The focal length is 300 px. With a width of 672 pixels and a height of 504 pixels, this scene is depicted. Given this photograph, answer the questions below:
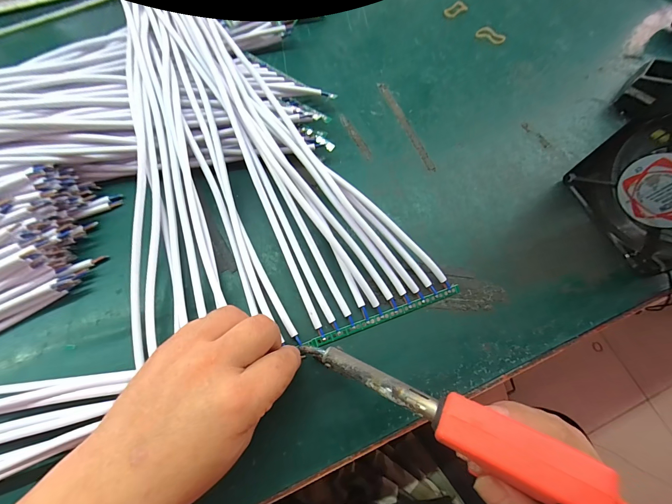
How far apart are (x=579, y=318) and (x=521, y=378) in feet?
3.77

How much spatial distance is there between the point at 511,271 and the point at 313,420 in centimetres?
21.6

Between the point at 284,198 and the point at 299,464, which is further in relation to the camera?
the point at 284,198

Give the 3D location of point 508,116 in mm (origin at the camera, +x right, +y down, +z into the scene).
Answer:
(205, -161, 356)

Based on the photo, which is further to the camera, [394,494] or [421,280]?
[394,494]

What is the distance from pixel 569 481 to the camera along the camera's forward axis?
0.469 feet

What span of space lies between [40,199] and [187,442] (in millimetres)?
239

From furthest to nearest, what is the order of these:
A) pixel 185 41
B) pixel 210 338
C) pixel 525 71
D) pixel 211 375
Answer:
pixel 525 71 > pixel 185 41 > pixel 210 338 > pixel 211 375

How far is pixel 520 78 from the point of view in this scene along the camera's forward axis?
1.246 ft

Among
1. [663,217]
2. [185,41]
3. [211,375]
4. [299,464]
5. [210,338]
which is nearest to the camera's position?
[211,375]

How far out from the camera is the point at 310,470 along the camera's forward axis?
211 mm

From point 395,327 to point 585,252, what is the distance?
20.8 cm

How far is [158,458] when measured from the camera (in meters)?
0.14

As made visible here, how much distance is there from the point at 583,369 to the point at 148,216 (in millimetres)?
1348

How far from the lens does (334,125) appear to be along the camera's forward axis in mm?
334

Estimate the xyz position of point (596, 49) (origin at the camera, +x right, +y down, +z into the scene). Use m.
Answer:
(0.358, -0.278, 0.412)

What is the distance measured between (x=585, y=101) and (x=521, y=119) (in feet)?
0.31

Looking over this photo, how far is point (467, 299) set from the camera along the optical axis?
0.868 ft

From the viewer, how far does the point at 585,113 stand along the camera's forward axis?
1.193ft

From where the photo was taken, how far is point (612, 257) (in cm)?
29.0

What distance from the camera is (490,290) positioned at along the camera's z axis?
26.8 cm

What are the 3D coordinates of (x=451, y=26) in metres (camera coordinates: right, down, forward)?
(0.161, -0.316, 0.419)
